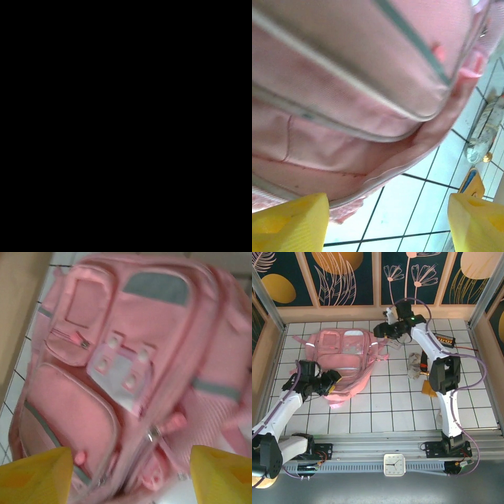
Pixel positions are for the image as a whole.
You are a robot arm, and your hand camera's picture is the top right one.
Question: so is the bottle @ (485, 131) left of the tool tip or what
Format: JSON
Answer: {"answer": false}

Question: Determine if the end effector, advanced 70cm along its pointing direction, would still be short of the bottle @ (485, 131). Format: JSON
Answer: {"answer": false}

